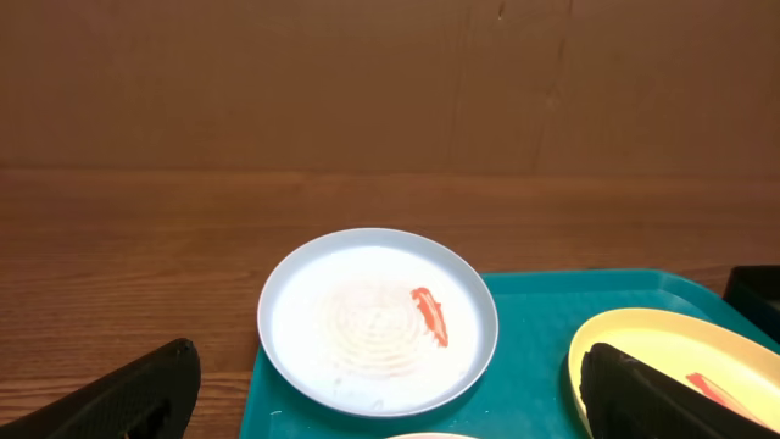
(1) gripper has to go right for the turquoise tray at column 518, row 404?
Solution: yep
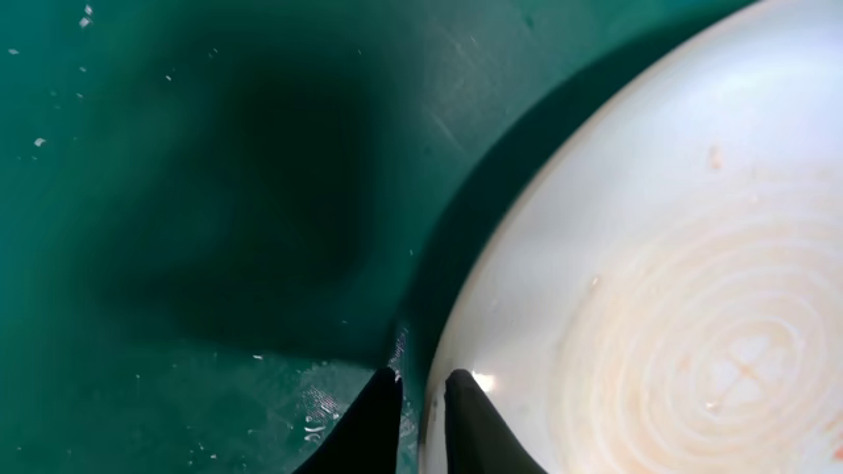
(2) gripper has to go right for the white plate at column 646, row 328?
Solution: yep
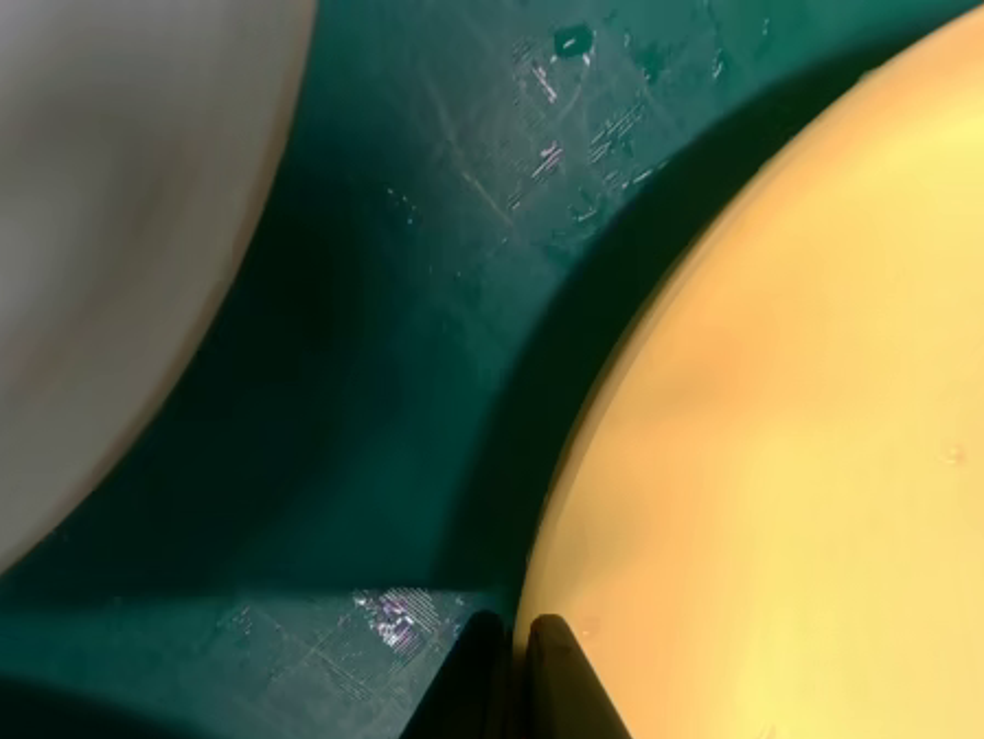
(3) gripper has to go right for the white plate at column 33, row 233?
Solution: nope
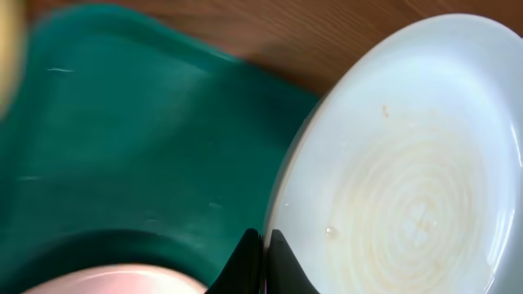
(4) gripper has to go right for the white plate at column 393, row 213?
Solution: yep
